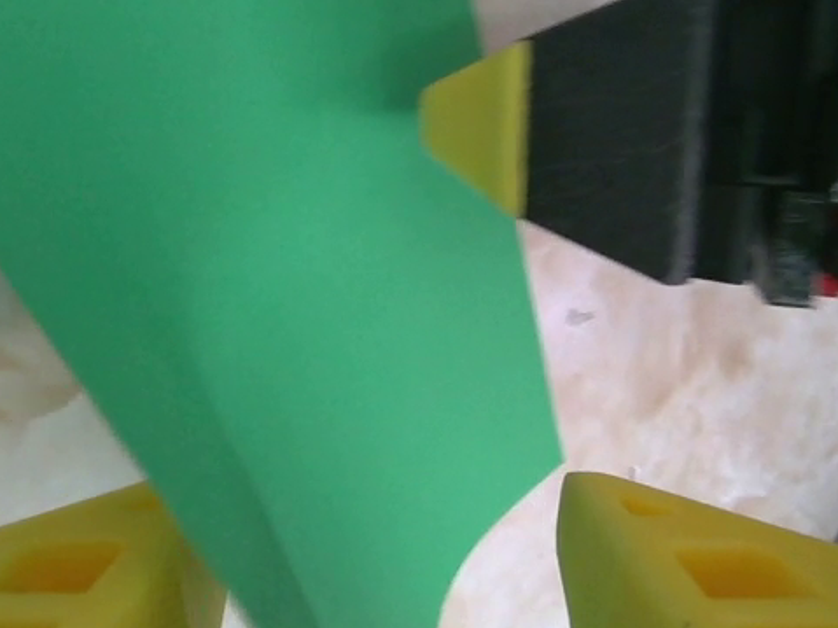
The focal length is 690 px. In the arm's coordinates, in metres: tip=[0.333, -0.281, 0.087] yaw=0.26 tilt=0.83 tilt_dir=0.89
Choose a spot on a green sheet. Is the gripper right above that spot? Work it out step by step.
Green sheet: at (153, 60)
Going straight down, the gripper lands at: (177, 407)
Error right in the image ≈ -0.006 m
Error up in the image ≈ 0.073 m
Image right, in the arm's axes = (cos(yaw), sin(yaw)) = (cos(0.26), sin(0.26)) = (0.966, 0.257)
Image up, in the arm's axes = (-sin(yaw), cos(yaw)) = (-0.257, 0.966)
Move = error right × image right + error up × image up = -0.006 × (0.966, 0.257) + 0.073 × (-0.257, 0.966) = (-0.025, 0.069) m
New position = tip + move = (0.333, -0.281) + (-0.025, 0.069) = (0.308, -0.212) m
Length of the move = √((-0.025)² + 0.069²) = 0.073 m
Lined up (within 0.02 m)? 0.073 ≥ 0.02, so no
